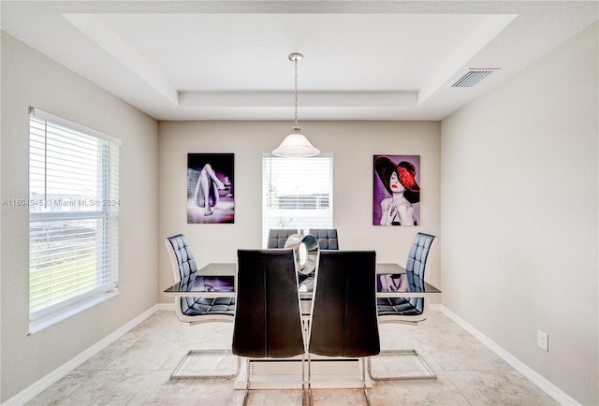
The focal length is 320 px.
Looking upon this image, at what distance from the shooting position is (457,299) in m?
3.71

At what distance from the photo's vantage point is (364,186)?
414 cm

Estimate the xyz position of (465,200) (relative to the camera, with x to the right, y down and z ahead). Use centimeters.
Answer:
(185, -3, 355)

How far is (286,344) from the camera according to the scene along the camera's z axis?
1945mm

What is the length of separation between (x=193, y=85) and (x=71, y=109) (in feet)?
3.84

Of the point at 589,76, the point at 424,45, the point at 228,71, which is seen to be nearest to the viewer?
the point at 589,76

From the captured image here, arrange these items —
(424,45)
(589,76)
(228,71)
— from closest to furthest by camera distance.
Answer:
(589,76)
(424,45)
(228,71)

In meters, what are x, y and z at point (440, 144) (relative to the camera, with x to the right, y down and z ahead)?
(1.84, -0.76, 4.17)

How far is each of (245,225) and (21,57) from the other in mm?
2653

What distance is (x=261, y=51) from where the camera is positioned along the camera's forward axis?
2.61 m

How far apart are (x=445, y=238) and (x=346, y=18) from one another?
297 centimetres

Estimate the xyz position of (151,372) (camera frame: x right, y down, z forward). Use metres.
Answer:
(-1.18, 1.35, 2.53)

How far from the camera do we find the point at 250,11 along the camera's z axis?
1.84 m

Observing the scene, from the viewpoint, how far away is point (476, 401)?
7.11ft

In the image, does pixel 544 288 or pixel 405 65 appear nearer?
pixel 544 288

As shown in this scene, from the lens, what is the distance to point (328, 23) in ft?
7.28

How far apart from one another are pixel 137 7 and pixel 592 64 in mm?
2735

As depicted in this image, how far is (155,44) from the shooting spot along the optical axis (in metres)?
2.50

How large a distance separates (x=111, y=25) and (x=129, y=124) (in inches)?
56.7

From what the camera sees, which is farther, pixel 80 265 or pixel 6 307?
pixel 80 265

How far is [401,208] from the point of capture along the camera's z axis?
4121 mm

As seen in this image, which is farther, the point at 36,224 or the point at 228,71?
the point at 228,71

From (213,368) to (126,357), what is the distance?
833 mm
